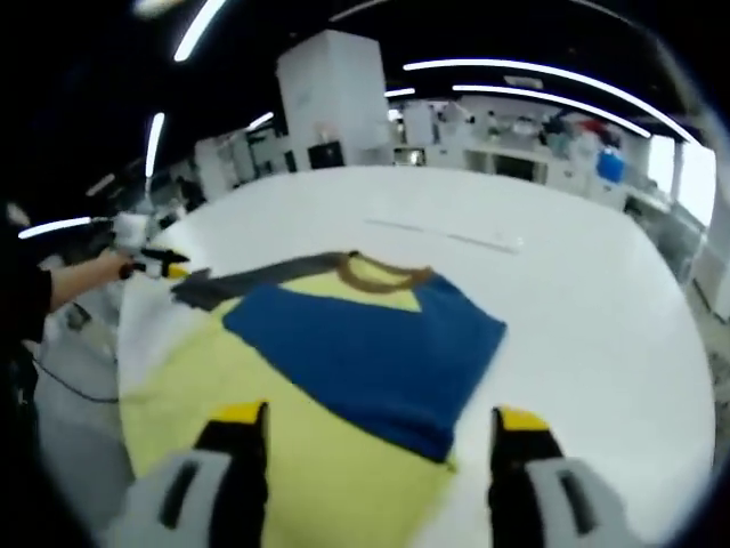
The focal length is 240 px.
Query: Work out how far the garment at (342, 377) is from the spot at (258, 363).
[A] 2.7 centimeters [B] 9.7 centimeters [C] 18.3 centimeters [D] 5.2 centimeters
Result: [B]
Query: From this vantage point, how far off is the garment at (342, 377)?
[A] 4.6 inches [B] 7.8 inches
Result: [B]
